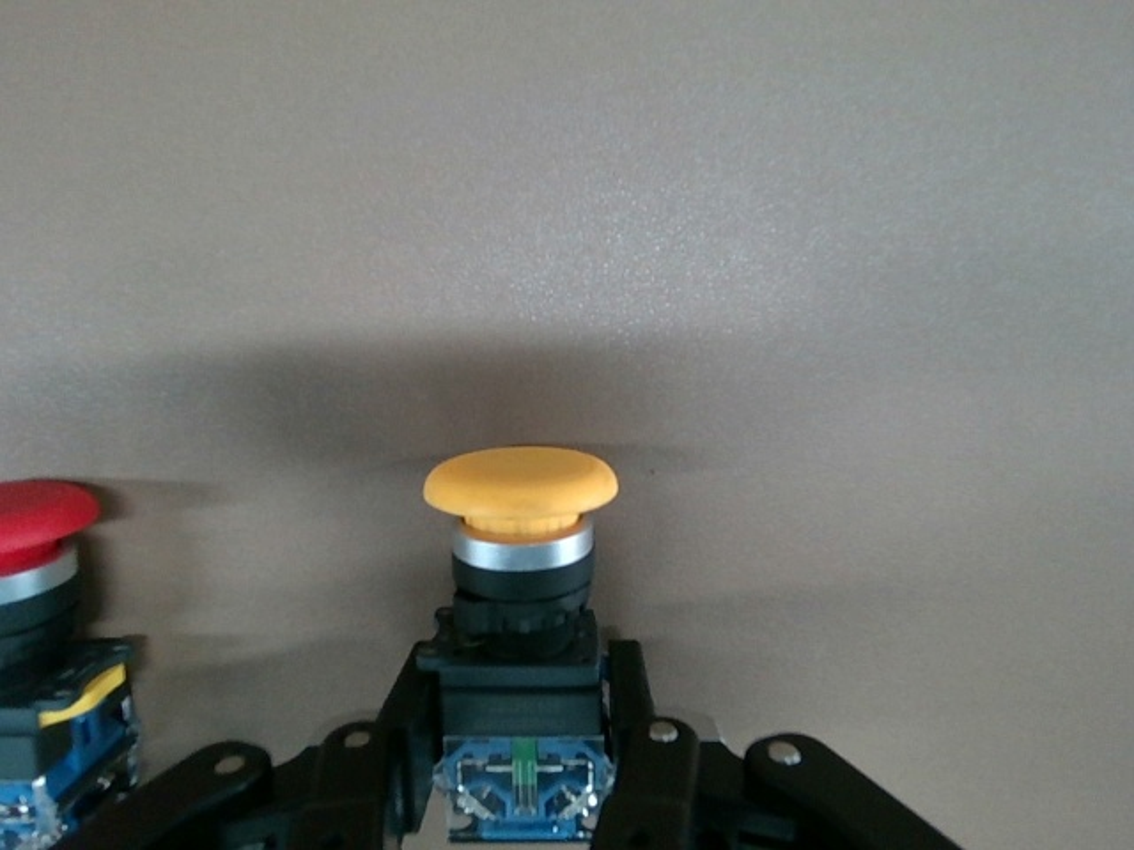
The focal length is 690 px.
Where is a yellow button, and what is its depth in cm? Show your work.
Pixel: (521, 491)
Opposite edges: (424, 493), (615, 493)
Size in the image = 615 - 424 = 191 px
True size: about 4.0 cm
Depth = focal length * true size / size in the image = 690 * 4.0 / 191 = 14.5 cm
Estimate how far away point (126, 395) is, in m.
0.155
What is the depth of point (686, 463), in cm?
16.2
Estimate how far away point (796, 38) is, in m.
0.150
